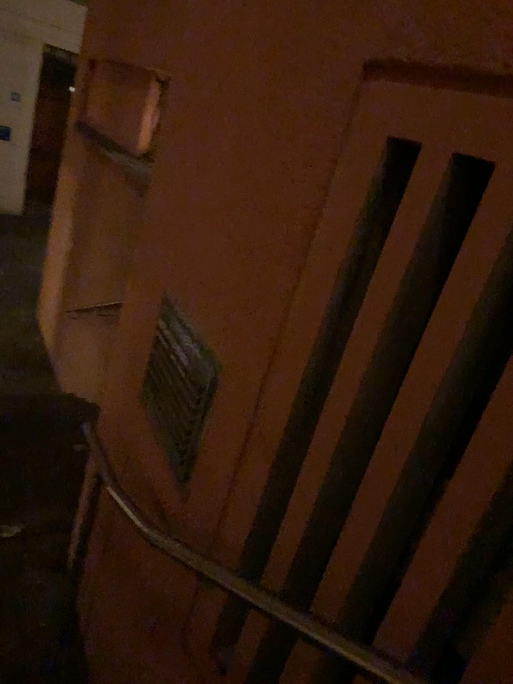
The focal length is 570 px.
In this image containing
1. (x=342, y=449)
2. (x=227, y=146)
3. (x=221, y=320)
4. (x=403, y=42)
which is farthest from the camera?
(x=227, y=146)

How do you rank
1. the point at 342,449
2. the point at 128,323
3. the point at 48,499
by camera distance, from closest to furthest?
the point at 342,449, the point at 128,323, the point at 48,499

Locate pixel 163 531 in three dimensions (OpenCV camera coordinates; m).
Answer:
(-0.25, 0.53, 1.53)

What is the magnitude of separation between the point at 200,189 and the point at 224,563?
974 millimetres

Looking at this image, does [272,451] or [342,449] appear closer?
[342,449]

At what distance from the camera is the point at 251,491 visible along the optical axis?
1159 millimetres

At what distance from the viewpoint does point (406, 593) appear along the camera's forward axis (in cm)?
85

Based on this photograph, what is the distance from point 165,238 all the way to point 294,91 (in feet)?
2.63

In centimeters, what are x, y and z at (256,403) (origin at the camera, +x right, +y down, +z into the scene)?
(0, 14, 117)

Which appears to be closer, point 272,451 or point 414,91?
point 414,91

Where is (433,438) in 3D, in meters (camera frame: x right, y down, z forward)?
(0.27, 0.16, 0.86)

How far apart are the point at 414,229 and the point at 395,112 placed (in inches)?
7.8

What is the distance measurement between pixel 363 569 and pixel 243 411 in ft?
1.38

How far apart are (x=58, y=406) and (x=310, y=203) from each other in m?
3.15

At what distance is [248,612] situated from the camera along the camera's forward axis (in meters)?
1.24

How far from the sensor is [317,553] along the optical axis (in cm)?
109

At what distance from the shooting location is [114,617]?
196cm

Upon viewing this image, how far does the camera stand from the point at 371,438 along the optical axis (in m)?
1.02

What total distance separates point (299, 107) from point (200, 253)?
0.53 metres

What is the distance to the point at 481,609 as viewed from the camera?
0.92 m

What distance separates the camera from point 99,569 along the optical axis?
83.4 inches

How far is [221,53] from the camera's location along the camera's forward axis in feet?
4.99

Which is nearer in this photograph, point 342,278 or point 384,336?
point 384,336
